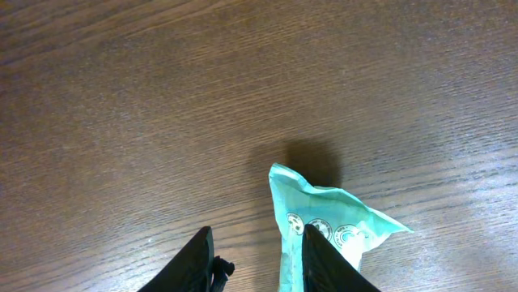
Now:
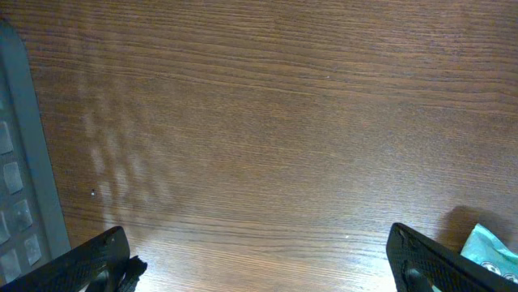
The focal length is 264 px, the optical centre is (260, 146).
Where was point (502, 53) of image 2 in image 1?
out of view
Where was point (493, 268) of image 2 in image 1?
[294, 220]
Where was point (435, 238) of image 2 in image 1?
[252, 201]
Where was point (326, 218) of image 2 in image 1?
[111, 228]
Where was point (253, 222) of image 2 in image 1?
[37, 265]
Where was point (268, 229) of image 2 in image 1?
[59, 267]
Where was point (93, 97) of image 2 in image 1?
out of view
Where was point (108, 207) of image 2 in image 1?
out of view
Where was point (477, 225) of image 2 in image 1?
[273, 166]
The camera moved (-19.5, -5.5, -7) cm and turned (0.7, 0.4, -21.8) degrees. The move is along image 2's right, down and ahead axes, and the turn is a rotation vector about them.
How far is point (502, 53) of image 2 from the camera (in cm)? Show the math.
Match in image 1: out of view, so can't triangulate
Depth ≈ 21.4 cm
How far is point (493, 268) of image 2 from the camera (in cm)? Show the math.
Match in image 1: (294, 220)
Lens distortion: small
With the camera's turn undone = (294, 220) rotated by (-0.7, -0.4, 21.8) degrees = (262, 230)
Shift in x = 262 - 493 = -231 px
Pixels from centre = 262 - 260 = 2 px
Depth = (focal length * move right - pixels from centre * move ahead) / shift = (264 * (-19.5) - 2 * (-7)) / (-231) = (-5148 - (-14)) / (-231) = -5134 / (-231) = 22.2 cm
